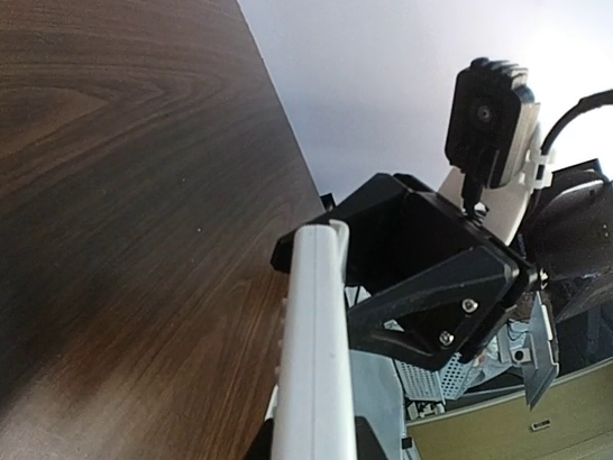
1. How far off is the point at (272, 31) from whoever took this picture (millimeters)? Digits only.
653
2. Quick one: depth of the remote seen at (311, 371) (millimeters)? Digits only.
78
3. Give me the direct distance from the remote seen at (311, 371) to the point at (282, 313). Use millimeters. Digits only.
317
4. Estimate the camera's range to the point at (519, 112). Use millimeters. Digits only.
134
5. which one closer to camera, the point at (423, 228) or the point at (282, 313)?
point at (423, 228)
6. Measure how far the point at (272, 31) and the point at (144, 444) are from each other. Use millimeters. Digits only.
693
